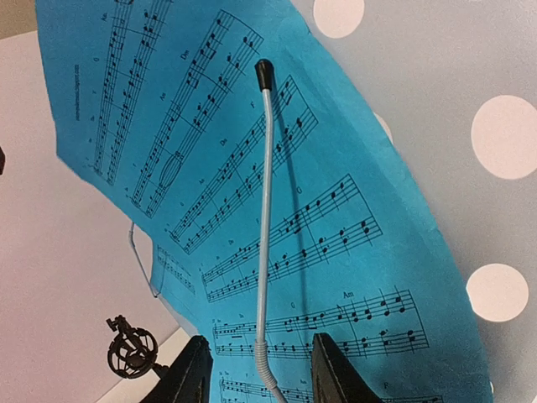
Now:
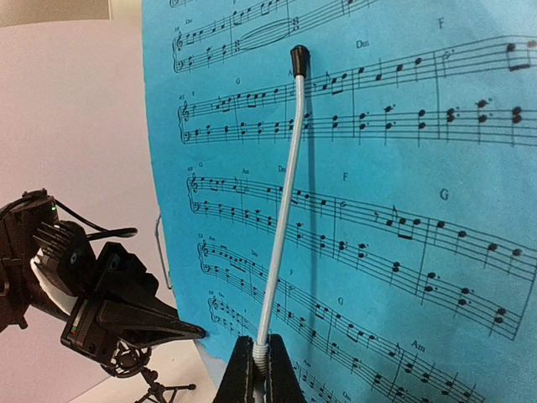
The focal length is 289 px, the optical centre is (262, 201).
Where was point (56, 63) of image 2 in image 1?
[25, 77]
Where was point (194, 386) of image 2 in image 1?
hidden
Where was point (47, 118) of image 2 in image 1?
[24, 133]
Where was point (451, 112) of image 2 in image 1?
moved
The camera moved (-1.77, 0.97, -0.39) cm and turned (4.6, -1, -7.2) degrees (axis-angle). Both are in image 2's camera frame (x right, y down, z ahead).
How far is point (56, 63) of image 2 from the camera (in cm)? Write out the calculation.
Match in image 1: (25, 77)
Lens distortion: too large to triangulate
Depth ~ 51.1 cm
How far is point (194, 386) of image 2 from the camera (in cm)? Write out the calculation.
Match in image 1: hidden, so can't triangulate
Depth ~ 62.2 cm
